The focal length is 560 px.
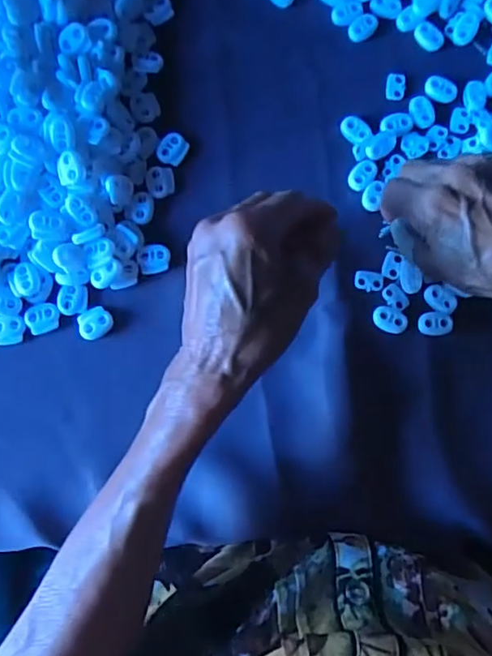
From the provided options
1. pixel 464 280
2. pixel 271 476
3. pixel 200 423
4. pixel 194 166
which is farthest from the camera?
pixel 194 166

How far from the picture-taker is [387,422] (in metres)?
0.357

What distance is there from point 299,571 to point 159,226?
23.0 cm

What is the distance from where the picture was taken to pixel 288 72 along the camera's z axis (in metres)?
0.394

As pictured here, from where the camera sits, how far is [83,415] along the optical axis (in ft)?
1.177

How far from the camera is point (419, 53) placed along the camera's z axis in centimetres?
39.5

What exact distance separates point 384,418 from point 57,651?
0.726 feet

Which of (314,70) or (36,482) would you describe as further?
(314,70)

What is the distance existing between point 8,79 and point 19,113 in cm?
2.1

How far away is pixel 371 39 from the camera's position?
396 millimetres

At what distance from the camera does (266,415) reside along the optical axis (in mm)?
358

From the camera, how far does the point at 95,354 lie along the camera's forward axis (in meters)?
0.364

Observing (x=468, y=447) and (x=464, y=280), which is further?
(x=468, y=447)

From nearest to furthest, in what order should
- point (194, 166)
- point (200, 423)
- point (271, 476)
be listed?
point (200, 423) < point (271, 476) < point (194, 166)

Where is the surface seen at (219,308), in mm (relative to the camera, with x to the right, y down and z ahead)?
(-13, -9, 268)

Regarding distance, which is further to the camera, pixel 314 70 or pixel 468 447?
pixel 314 70

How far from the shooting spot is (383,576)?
1.016 ft

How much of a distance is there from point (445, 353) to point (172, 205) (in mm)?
205

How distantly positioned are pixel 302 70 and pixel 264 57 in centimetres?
2.8

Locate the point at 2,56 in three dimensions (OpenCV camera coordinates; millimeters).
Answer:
(-155, -172, 358)

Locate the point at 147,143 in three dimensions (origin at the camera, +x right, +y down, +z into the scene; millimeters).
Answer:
(-67, -125, 381)

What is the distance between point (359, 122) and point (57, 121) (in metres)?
0.198

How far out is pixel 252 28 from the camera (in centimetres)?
40.0
